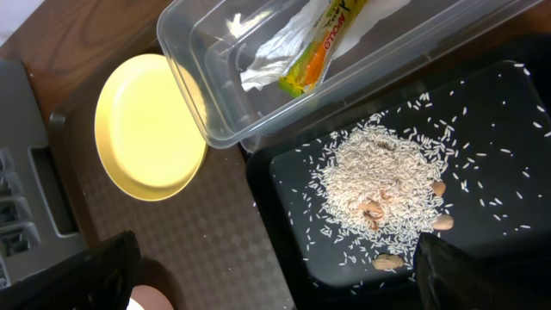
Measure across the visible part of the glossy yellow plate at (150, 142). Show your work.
Actual span ≈ 18.1 cm
Edge pixels: (115, 70), (172, 194)
Apparent span = sqrt((172 - 115)^2 + (194 - 70)^2) = 136 px
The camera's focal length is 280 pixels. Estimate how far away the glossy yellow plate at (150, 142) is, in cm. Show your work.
Depth = focal length * actual span / apparent span = 280 * 18.1 / 136 = 37.3 cm
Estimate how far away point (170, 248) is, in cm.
37.2
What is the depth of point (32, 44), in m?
0.46
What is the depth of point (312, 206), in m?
0.30
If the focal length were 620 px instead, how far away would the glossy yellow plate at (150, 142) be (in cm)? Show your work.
Depth = focal length * actual span / apparent span = 620 * 18.1 / 136 = 82.5 cm
